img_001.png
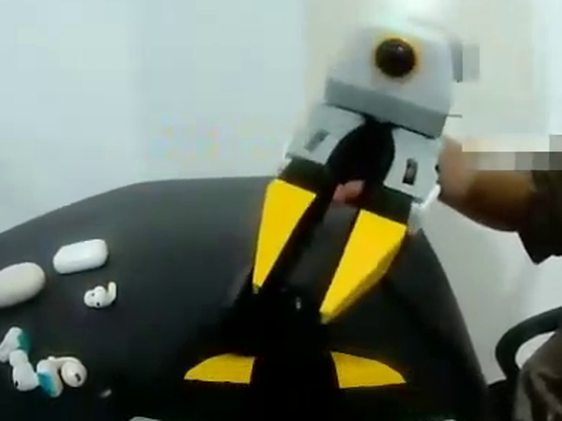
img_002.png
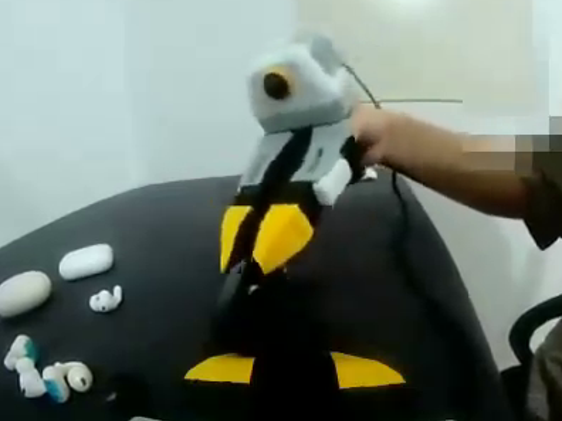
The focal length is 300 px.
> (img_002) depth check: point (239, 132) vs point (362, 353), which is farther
Point (239, 132)
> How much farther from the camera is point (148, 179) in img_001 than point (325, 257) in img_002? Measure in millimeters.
622 mm
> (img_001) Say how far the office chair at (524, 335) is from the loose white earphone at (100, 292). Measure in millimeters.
527 mm
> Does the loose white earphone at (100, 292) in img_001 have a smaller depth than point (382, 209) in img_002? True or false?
True
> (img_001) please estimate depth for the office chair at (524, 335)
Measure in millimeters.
312 mm
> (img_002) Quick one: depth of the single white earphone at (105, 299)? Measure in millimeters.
179 mm
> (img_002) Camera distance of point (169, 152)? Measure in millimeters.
822 mm
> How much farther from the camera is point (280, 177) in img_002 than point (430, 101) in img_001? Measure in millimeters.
76 mm
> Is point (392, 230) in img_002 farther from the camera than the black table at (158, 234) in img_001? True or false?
False
